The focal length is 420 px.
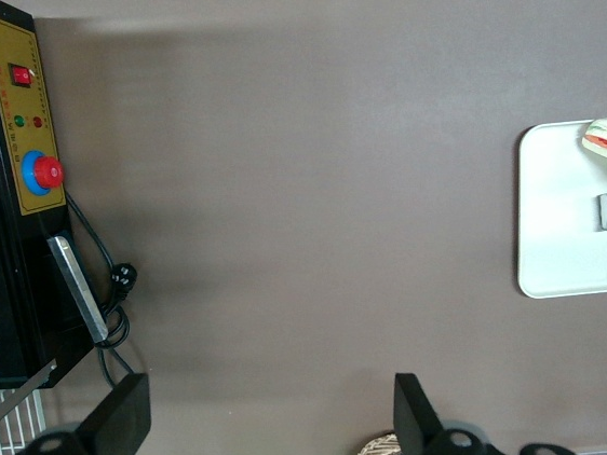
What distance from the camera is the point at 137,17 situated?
0.547 metres

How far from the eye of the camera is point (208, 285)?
618 millimetres

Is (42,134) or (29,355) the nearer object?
(29,355)

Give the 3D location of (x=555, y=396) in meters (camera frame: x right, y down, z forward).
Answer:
(0.399, 0.268, 0.645)

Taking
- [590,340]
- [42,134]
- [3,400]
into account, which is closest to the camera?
[3,400]

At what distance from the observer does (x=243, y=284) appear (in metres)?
0.617

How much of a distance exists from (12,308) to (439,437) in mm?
517

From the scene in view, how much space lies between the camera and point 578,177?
57.0cm

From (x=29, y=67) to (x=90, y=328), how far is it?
33.3 cm

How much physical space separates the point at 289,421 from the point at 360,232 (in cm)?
32.5

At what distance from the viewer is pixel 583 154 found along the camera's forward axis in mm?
562

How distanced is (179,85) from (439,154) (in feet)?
1.190

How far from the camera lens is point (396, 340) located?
2.071ft

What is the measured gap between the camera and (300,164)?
1.903 ft

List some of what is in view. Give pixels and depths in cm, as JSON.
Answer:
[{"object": "cream tray", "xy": [561, 214], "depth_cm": 58.4}]

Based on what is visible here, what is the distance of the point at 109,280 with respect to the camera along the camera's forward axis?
0.616 metres

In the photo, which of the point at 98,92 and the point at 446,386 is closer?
the point at 98,92

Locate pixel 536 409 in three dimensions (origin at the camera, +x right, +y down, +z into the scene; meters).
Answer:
(0.371, 0.290, 0.650)
